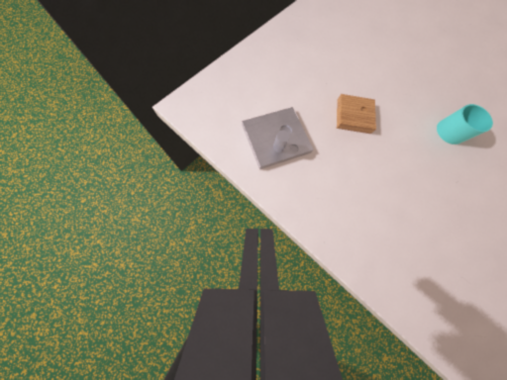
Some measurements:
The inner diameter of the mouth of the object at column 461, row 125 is 50 mm.
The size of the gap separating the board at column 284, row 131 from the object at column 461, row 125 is 258 mm.
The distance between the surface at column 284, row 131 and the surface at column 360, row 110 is 171 mm.
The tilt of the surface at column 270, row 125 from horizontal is 0°.
